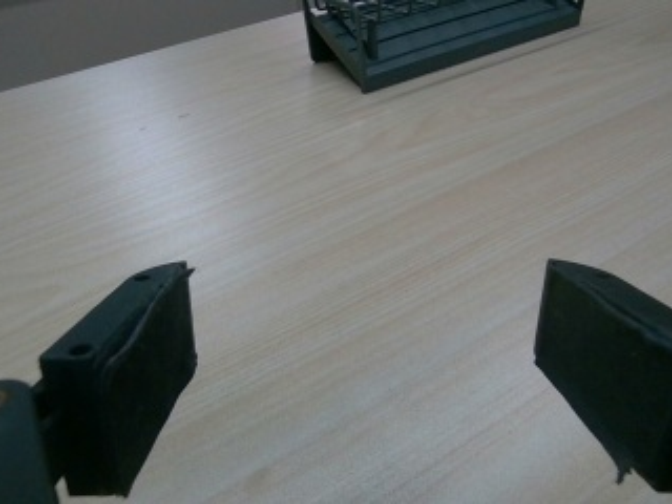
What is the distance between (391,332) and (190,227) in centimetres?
13.5

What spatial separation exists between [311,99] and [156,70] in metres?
0.21

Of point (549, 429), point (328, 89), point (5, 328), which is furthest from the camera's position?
point (328, 89)

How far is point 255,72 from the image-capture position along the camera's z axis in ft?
1.45

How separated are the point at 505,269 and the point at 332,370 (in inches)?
3.80

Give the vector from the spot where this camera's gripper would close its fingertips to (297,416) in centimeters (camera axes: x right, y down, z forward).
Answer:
(-2.3, 5.6, 6.0)

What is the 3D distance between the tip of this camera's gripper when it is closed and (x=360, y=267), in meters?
0.12

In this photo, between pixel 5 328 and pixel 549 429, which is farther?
pixel 5 328

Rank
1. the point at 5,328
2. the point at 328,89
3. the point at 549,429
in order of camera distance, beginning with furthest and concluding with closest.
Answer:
the point at 328,89 → the point at 5,328 → the point at 549,429

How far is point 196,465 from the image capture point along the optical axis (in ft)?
0.53

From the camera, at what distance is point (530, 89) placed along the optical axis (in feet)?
1.16

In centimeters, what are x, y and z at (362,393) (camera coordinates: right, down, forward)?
(1.0, 5.5, 17.8)

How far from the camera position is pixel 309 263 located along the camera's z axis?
0.767 feet

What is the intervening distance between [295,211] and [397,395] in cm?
12.8

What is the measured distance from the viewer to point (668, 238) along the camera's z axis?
0.22m

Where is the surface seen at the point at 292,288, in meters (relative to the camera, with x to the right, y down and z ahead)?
(-0.021, 0.018, 0.223)

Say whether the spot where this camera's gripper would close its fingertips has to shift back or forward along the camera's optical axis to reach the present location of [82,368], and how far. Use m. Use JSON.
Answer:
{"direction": "back", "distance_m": 0.054}

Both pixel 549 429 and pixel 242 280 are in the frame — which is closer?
pixel 549 429

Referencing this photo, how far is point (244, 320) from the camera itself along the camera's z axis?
211mm

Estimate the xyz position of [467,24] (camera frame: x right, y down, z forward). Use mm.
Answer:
(120, -209, 416)

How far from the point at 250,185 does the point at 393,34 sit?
0.22 m

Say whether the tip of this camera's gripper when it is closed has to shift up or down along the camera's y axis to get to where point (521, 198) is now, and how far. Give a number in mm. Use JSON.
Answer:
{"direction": "up", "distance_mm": 36}

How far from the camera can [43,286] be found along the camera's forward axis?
0.24m

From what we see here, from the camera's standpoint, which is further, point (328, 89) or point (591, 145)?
point (328, 89)

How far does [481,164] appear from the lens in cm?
27.9

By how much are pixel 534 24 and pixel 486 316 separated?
1.110ft

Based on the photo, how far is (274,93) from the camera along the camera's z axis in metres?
0.40
